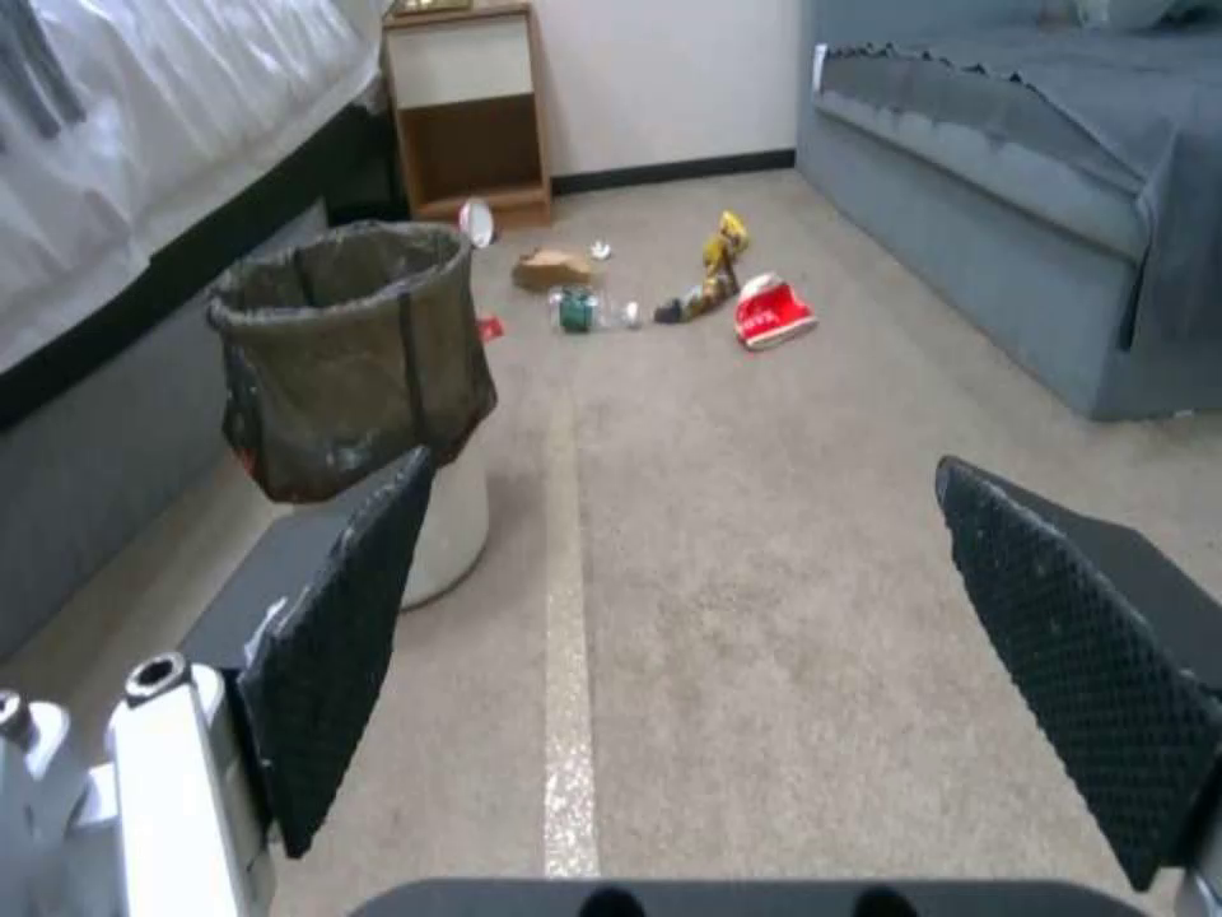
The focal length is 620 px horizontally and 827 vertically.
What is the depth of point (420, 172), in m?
1.683
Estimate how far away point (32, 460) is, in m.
0.645
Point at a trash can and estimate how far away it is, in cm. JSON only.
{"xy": [351, 368], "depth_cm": 51.5}
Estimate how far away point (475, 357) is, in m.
0.618
